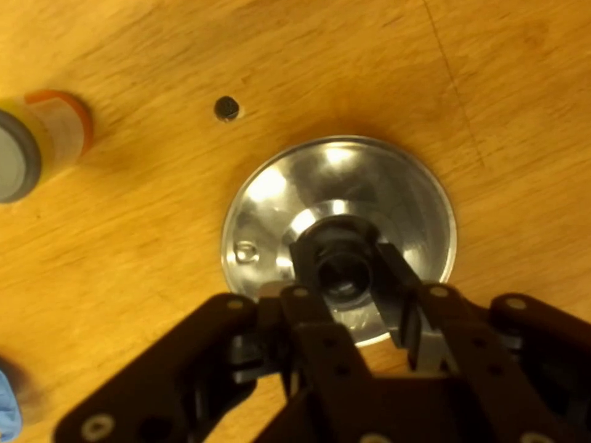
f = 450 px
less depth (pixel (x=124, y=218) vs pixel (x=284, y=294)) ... pixel (x=284, y=294)
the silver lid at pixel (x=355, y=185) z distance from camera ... 17.6 centimeters
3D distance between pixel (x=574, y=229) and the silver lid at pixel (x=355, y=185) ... 9.6 centimeters
